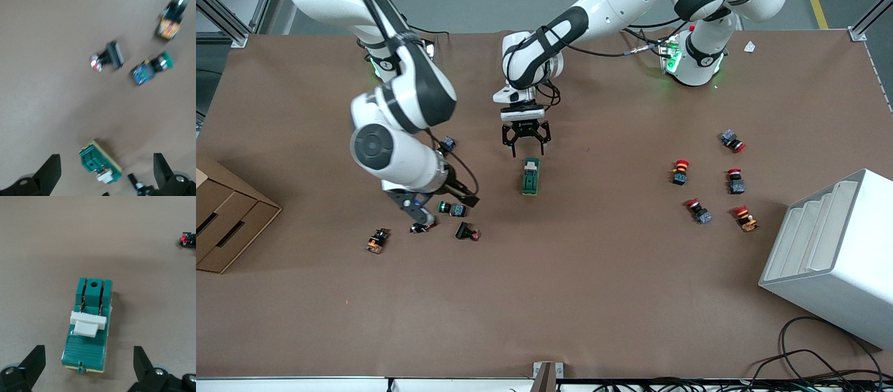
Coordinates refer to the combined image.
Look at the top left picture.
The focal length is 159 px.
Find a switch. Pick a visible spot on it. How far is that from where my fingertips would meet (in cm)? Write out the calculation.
Where the fingertips would meet: pixel (107, 156), depth ~ 16.4 cm
Switch: pixel (100, 161), depth ~ 36.8 cm
Forward = object depth - fingertip depth = 36.8 - 16.4 = 20.4 cm
Right of the fingertips ~ -2.9 cm
Down from the fingertips ~ 8.8 cm
Total distance = sqrt(forward**2 + right**2 + down**2) = sqrt(20.4**2 + (-2.9)**2 + 8.8**2) = 22.4 cm
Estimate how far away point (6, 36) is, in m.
0.313
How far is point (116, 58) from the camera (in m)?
0.298
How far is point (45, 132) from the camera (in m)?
0.389
